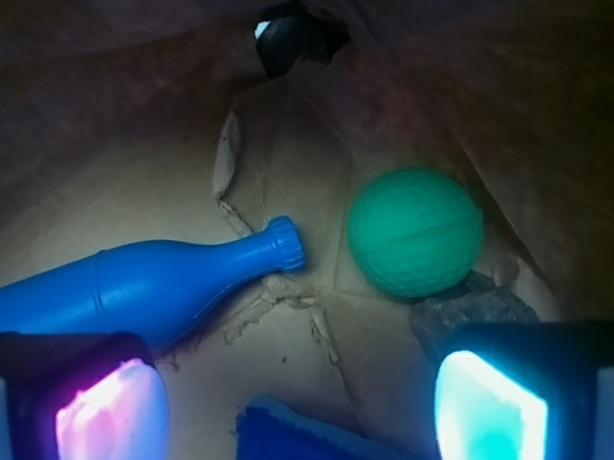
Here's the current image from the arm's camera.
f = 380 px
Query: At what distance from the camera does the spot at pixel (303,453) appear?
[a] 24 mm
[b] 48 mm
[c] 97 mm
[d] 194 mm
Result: c
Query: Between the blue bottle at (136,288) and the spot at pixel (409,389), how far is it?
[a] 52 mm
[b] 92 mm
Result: b
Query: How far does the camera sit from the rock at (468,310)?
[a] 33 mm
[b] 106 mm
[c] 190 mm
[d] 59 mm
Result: b
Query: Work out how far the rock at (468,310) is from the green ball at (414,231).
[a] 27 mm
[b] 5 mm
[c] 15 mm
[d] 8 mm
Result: a
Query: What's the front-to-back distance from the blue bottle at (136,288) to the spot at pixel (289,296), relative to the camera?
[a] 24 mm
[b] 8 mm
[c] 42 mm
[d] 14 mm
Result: a
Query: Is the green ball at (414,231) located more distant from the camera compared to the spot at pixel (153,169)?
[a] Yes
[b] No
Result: b
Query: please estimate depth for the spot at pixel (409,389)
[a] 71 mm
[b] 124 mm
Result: b
